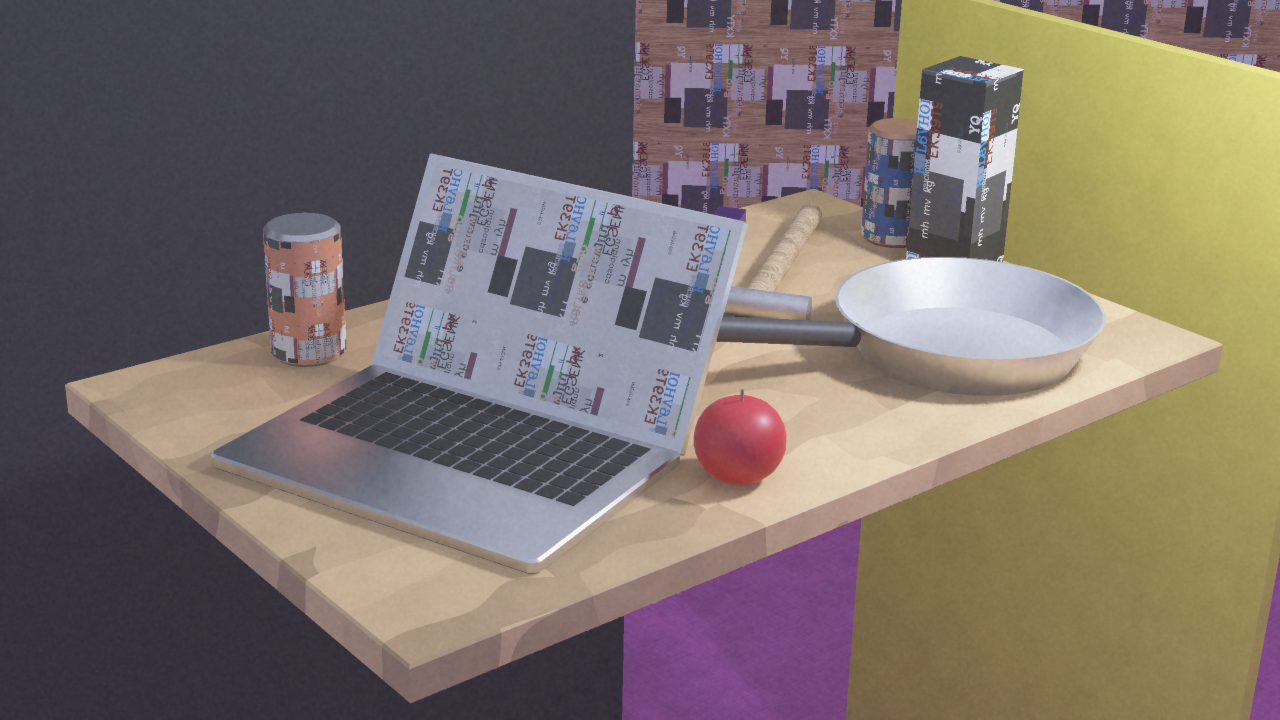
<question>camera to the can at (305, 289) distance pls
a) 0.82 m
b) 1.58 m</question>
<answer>b</answer>
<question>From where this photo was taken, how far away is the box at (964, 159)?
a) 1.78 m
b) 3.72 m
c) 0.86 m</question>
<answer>a</answer>
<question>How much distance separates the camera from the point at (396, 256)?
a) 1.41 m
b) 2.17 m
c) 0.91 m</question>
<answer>b</answer>
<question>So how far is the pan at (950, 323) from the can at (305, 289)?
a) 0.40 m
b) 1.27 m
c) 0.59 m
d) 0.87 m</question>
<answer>c</answer>
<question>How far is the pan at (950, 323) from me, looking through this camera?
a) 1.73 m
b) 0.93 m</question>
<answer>a</answer>
